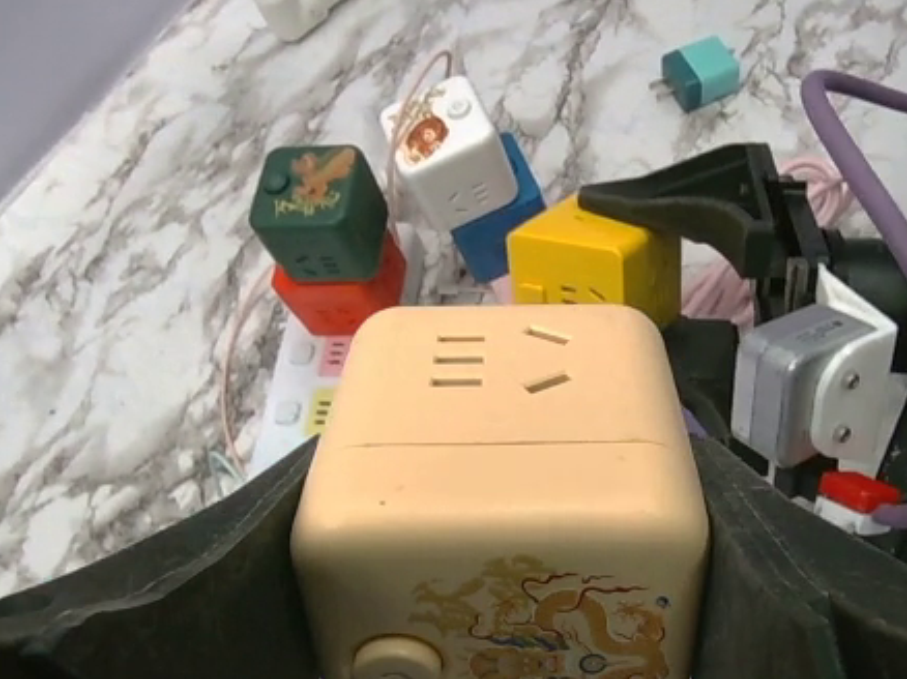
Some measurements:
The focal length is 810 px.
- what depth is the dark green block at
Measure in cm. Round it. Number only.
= 42
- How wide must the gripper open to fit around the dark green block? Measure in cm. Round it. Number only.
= 7
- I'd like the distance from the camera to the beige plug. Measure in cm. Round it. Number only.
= 10
